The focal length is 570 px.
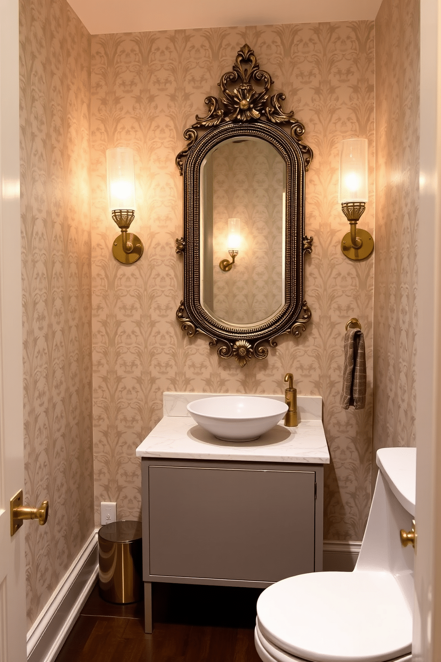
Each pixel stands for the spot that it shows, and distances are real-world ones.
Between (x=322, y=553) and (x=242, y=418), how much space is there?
22.3 inches

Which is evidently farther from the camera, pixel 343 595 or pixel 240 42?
pixel 240 42

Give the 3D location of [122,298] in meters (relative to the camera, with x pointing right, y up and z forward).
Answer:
(-0.47, 0.15, 2.70)

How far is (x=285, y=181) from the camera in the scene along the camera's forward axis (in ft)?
8.43

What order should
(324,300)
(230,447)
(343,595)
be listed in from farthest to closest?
1. (324,300)
2. (230,447)
3. (343,595)

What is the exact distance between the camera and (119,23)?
2.54 metres

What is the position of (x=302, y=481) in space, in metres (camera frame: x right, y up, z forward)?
(0.30, -0.55, 2.10)

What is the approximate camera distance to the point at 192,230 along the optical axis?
2.60 metres

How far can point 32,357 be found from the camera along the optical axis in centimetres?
196

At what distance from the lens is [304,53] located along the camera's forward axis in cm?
254

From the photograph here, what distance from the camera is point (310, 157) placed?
2.54m

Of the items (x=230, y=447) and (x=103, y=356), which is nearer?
(x=230, y=447)

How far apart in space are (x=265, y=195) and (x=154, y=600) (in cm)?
183

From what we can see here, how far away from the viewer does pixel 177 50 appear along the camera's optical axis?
2.60 m

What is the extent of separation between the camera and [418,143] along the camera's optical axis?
1734 mm

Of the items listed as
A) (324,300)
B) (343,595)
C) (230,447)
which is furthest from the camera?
(324,300)

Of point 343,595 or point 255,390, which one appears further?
point 255,390

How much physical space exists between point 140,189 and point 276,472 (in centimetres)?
143

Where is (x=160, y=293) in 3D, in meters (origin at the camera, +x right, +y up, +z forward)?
(-0.28, 0.17, 2.68)

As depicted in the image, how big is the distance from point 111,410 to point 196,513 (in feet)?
2.61

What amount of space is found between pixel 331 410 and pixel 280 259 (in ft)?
2.40

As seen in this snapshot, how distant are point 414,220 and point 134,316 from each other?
1389mm

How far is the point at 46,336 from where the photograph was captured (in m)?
2.10
